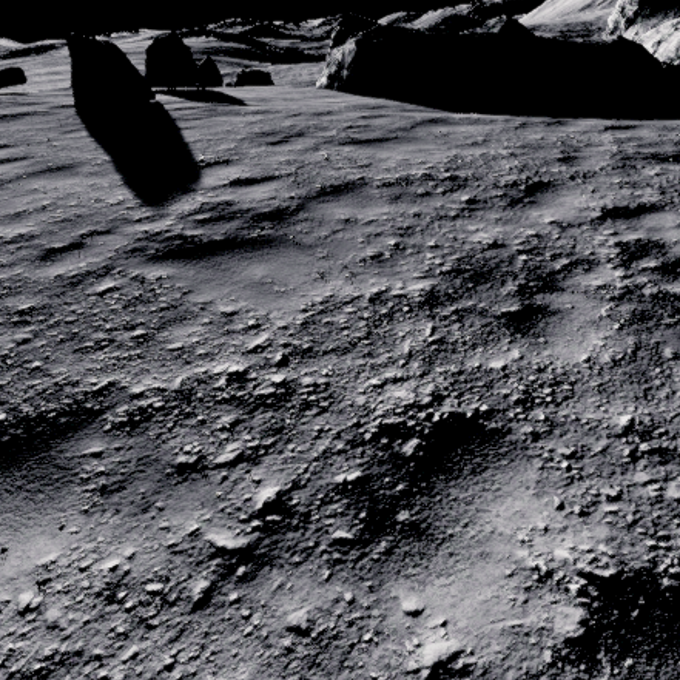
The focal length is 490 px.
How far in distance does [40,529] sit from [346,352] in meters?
1.79

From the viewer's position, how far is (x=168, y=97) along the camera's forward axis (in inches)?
514

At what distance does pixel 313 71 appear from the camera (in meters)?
64.6

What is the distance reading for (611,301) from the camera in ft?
10.9

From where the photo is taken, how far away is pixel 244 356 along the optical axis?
10.2 ft

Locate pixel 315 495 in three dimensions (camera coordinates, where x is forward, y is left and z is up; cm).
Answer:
(212, 11, -69)

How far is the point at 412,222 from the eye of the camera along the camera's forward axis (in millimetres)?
4797

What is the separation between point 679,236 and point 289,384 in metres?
3.59

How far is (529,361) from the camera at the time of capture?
2.82 m

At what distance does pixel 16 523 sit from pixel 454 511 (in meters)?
1.89

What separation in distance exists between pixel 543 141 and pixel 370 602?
7.32 meters

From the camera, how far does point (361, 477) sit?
86.1 inches

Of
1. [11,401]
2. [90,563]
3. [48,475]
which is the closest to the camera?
[90,563]

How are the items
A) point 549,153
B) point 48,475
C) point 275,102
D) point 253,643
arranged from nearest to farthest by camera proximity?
point 253,643
point 48,475
point 549,153
point 275,102

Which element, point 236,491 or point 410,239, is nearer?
point 236,491

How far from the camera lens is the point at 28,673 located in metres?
1.59

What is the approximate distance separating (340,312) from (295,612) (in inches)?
85.1

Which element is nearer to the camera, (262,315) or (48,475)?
(48,475)

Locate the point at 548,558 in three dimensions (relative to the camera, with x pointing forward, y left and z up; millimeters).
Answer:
(1754, -793, -834)

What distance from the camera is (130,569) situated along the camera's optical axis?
74.4 inches

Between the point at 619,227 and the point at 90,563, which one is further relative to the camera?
the point at 619,227

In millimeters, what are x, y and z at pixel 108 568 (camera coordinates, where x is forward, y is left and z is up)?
(1904, 907, -905)

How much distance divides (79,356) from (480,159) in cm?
535
